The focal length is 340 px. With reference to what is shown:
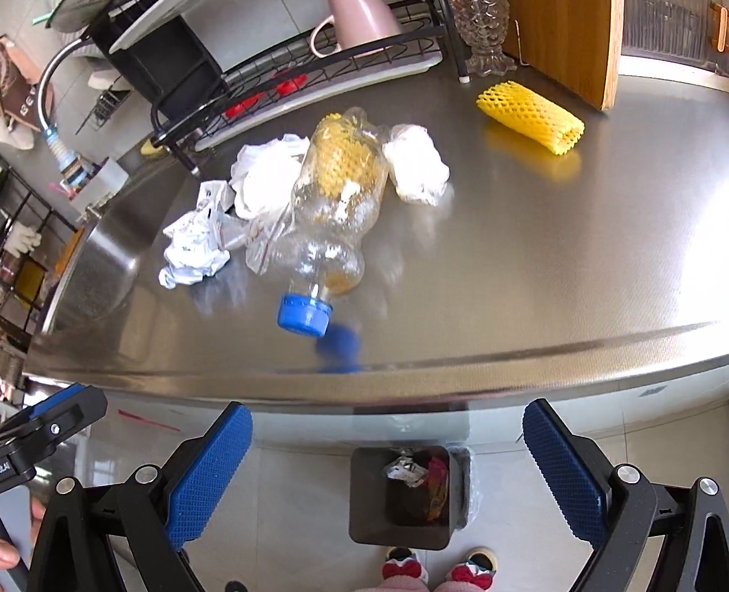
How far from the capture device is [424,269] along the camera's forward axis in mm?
209

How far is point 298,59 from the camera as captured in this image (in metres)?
0.46

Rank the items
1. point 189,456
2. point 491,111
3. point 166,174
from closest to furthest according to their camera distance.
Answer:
1. point 189,456
2. point 491,111
3. point 166,174

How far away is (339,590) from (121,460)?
1.29 metres

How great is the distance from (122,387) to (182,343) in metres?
0.11

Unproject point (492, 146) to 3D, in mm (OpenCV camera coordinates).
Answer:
(104, -126, 245)

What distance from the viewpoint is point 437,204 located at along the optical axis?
0.762 ft

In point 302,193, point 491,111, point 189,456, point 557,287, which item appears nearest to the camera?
point 189,456

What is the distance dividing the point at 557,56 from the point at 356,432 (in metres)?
0.59

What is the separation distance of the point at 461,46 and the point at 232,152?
0.33 metres

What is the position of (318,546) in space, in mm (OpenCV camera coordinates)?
(-156, 766, 814)

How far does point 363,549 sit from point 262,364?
0.88 m

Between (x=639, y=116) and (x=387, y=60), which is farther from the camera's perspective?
(x=387, y=60)

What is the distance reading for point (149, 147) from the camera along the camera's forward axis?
58.8 centimetres

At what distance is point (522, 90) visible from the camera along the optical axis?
0.23 metres

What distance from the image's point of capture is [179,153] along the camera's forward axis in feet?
1.35

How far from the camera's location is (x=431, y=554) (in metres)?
0.70

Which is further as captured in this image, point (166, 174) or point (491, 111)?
point (166, 174)

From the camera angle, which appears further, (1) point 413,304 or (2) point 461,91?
(2) point 461,91

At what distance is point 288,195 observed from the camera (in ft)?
0.91

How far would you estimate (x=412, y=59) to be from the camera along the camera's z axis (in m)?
0.31

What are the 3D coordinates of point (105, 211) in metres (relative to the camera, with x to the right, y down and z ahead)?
(-0.700, -0.234, 0.681)

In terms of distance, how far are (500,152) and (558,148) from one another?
0.05m
